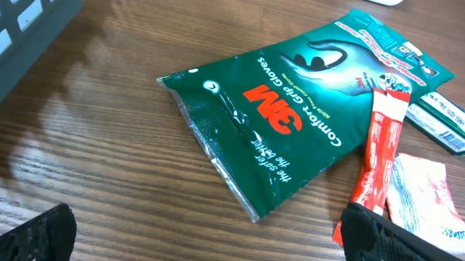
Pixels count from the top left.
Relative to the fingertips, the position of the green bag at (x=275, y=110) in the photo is higher.
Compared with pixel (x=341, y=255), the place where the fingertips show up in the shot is higher.
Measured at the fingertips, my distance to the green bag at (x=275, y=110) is 15.0 cm.
